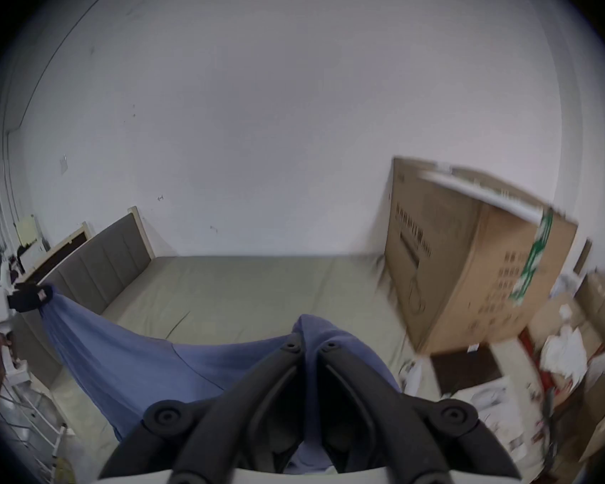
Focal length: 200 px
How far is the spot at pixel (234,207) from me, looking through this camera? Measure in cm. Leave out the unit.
99.6
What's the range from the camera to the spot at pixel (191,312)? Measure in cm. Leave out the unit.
72.6
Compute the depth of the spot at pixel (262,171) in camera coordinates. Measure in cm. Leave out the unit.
90.0
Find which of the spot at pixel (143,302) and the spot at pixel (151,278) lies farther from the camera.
spot at pixel (151,278)
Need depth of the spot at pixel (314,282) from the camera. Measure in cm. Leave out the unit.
86.5
